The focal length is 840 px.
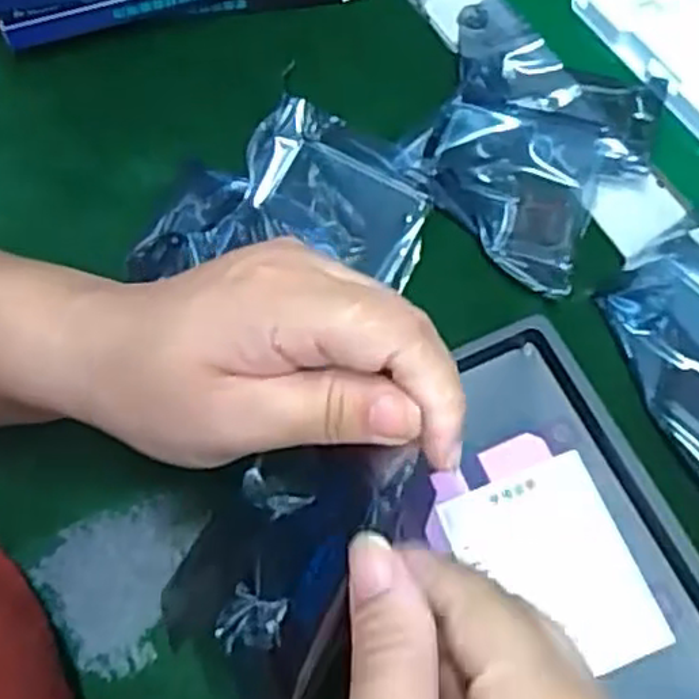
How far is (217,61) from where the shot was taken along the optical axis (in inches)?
17.68

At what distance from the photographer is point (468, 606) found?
210 millimetres

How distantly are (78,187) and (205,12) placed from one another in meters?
0.128

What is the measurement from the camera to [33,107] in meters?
0.431

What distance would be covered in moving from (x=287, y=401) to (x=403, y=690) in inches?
2.89

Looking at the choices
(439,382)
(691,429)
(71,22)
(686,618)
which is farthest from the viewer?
(71,22)

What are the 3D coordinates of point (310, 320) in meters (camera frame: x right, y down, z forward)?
(-0.010, -0.008, 0.218)

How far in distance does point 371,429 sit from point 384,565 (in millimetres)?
34

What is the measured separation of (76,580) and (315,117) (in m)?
0.220

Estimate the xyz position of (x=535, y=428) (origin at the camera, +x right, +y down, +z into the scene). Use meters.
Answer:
(0.069, 0.027, 0.321)

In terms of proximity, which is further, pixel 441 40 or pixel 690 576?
pixel 441 40

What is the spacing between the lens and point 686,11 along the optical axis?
1.507 ft

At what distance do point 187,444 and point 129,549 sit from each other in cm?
12.2

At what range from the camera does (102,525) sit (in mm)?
340

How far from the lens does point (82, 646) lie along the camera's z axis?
0.322m

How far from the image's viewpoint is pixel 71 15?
41.8cm

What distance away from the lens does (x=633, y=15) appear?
0.451 metres

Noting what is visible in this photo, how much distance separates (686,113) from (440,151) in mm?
133

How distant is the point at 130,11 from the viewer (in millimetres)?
426

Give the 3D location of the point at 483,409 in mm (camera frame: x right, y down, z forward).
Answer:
(51, 21, 325)

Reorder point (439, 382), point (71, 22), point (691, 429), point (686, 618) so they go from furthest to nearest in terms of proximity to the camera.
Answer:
point (71, 22), point (691, 429), point (686, 618), point (439, 382)

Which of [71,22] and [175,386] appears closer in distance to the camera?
[175,386]

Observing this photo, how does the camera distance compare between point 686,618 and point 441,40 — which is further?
point 441,40
